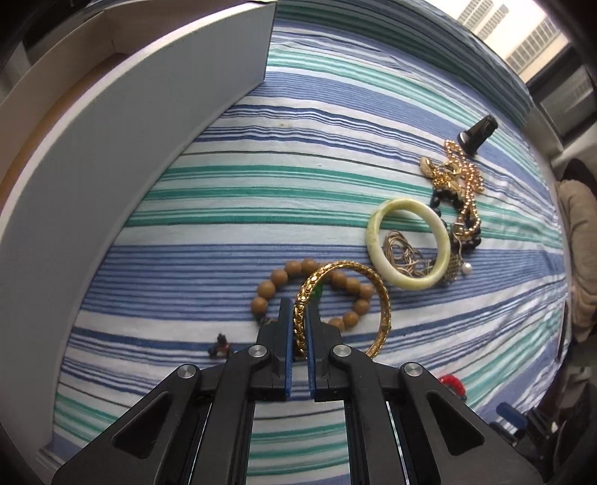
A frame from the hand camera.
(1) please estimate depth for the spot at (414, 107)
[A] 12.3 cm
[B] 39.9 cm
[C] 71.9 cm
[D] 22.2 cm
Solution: D
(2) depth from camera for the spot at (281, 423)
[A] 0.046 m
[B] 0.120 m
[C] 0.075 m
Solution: B
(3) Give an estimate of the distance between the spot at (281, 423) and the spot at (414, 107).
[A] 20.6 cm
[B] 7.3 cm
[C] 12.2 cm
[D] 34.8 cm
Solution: D
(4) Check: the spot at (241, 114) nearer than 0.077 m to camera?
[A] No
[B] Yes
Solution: A
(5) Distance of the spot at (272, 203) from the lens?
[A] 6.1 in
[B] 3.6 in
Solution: A
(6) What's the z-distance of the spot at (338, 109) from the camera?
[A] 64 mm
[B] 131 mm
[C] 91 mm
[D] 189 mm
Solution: D
